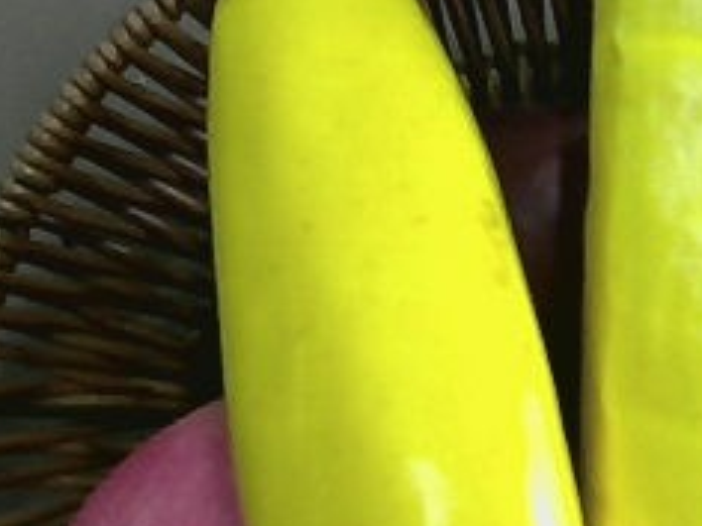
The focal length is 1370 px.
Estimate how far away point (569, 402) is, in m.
0.180
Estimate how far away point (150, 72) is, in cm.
24.1
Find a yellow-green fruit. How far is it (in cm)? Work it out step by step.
Location: (409, 494)
Opposite edges: (226, 399), (541, 348)
Apparent size = √((541 − 226)² + (399 − 348)²) = 319 px
True size ≈ 4.0 cm
Depth = focal length × true size ÷ apparent size = 1370 × 4.0 ÷ 319 = 17.2 cm
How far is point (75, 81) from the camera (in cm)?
23.8
